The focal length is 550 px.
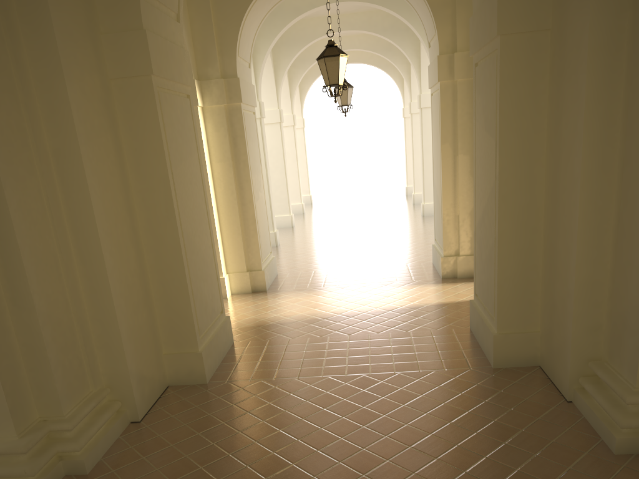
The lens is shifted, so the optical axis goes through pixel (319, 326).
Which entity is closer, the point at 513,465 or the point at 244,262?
the point at 513,465

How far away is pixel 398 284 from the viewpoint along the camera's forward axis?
1066cm

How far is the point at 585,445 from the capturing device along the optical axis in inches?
188

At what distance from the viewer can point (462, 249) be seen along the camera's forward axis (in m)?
10.5

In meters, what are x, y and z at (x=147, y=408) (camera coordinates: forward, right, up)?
(6.23, -1.96, -0.93)

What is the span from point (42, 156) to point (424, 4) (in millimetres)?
7525

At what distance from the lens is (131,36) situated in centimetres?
565

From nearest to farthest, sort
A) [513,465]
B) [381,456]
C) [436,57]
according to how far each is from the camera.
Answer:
[513,465] → [381,456] → [436,57]

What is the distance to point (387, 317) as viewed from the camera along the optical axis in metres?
8.72

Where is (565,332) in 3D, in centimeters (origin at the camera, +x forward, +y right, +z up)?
(549, 247, -6)

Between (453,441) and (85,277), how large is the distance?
395cm

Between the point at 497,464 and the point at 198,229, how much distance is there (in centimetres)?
461

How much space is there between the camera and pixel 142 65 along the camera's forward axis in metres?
5.73

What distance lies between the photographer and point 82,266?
18.0ft

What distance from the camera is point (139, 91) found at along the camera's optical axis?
5.85 metres

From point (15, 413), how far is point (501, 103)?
18.3 feet

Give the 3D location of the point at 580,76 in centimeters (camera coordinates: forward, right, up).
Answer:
(473, 226, 217)

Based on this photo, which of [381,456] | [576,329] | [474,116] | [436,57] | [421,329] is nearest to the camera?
[381,456]

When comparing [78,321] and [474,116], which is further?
[474,116]

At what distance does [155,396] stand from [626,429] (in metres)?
4.90

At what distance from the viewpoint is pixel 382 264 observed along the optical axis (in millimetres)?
12501

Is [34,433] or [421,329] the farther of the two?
[421,329]

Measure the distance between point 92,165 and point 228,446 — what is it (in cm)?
304
